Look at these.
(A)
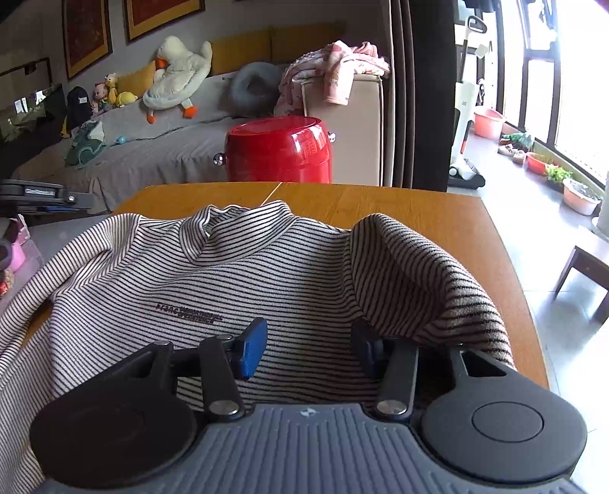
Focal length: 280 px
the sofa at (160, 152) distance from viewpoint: 102.4 centimetres
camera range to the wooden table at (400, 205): 30.1 centimetres
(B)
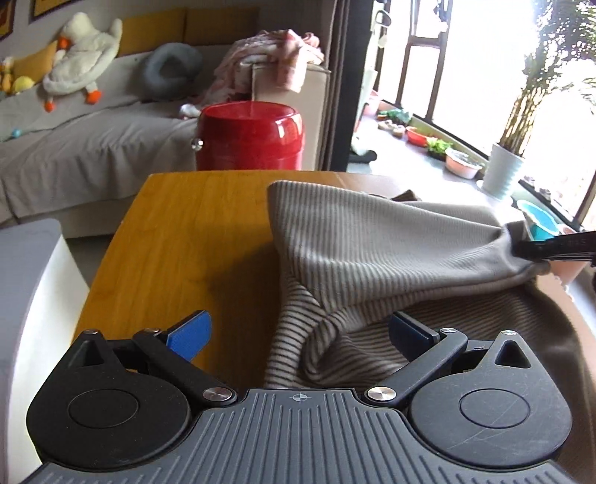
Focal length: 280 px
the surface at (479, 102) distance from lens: 192.8 centimetres
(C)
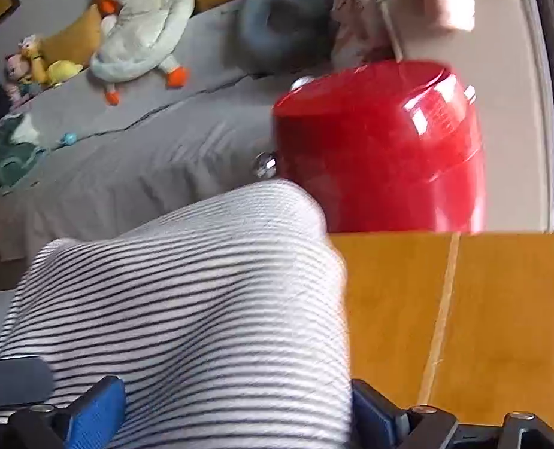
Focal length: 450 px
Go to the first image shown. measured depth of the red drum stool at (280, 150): 55.3 centimetres
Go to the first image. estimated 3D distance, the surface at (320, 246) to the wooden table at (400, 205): 16.1 centimetres
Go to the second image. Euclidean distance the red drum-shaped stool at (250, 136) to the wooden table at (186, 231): 32.7 centimetres
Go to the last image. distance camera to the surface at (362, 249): 26.4 centimetres
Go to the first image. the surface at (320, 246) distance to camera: 18.2 centimetres
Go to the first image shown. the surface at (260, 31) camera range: 120.6 centimetres
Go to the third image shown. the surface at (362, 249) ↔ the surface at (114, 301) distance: 15.8 centimetres
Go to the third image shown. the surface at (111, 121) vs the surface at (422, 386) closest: the surface at (422, 386)
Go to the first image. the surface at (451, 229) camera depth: 25.7 centimetres
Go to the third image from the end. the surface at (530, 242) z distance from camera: 106.5 centimetres
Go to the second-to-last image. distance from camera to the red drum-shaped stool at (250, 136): 51.4 centimetres
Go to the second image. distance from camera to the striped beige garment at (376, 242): 19.3 centimetres
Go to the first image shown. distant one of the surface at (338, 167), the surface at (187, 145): the surface at (187, 145)
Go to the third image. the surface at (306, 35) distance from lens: 119.3 centimetres
